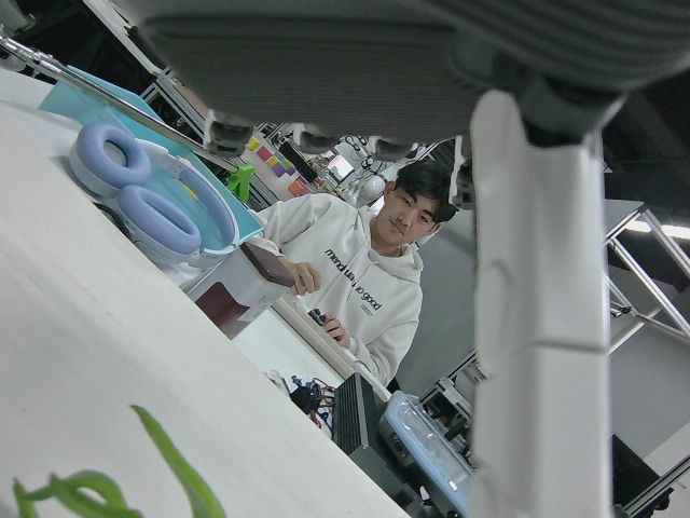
Query: checking depth order, the point at (658, 57) or the seated person @ (356, 281) nearer the camera? Answer in a sentence.
Result: The point at (658, 57) is closer to the camera.
Query: How far does the camera sit from the point at (399, 258)? Answer in centimeters. Answer in a sentence.
Result: It's about 148.0 cm away.
Query: Tell me the distance from the viewpoint to the point at (247, 378). Answer in centimeters. Answer in a sentence.
Result: It's 45.6 cm away.
Query: The point at (521, 71) — depth? Answer in centimeters. Tell me briefly.
Result: Roughly 7.1 cm.
Query: Along the viewing direction, how far away is the point at (560, 469)? Answer in centimeters. Tell me briefly.
Result: About 6.6 cm from the camera.
Query: What's the range from the camera to the point at (205, 398)? Answer in centimeters. Answer in a sentence.
Result: The point at (205, 398) sits about 37.4 cm away.
Query: The point at (576, 226) is how far from the camera? Answer in centimeters. Tell me briefly.
Result: Roughly 7.0 cm from the viewpoint.
